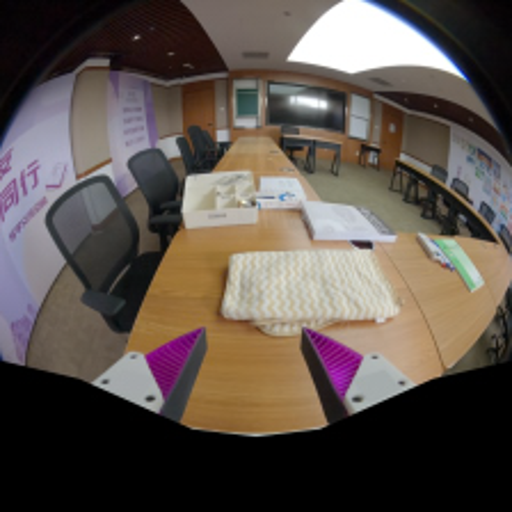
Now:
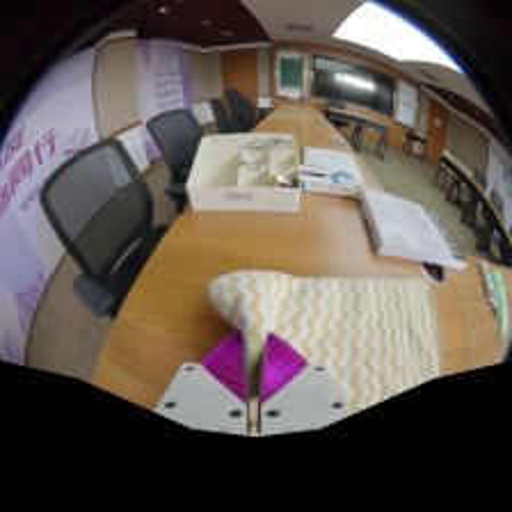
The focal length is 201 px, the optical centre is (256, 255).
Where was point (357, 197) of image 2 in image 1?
[299, 208]
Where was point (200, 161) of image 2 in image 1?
[187, 194]
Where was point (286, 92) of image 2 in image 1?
[242, 122]
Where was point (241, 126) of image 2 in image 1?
[203, 161]
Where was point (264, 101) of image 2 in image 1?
[221, 134]
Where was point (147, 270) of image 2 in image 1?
[164, 265]
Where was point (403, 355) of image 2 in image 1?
[336, 285]
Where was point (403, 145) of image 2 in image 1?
[357, 158]
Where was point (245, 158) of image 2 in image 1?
[219, 190]
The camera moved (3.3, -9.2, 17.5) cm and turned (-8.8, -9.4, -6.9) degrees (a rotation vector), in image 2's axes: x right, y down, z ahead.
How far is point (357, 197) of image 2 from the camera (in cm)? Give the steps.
Same point in image 1: (299, 208)
Lens distortion: too large to triangulate
Estimated depth ≈ 41.8 cm
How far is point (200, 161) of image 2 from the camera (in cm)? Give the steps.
Same point in image 1: (187, 194)
Lens distortion: too large to triangulate
Estimated depth ≈ 38.9 cm
